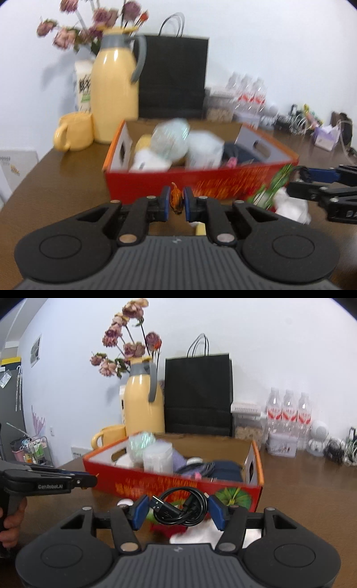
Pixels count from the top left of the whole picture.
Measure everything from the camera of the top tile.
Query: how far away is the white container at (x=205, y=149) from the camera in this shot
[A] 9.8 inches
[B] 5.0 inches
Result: A
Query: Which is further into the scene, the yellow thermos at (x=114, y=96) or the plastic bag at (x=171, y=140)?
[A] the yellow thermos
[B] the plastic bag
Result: A
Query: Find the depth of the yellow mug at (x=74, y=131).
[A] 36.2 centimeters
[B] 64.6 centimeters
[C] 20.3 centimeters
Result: A
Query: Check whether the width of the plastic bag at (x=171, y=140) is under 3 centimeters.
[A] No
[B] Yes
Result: A
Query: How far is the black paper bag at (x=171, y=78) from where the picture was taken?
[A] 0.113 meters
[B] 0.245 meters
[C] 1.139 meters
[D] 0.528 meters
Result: D
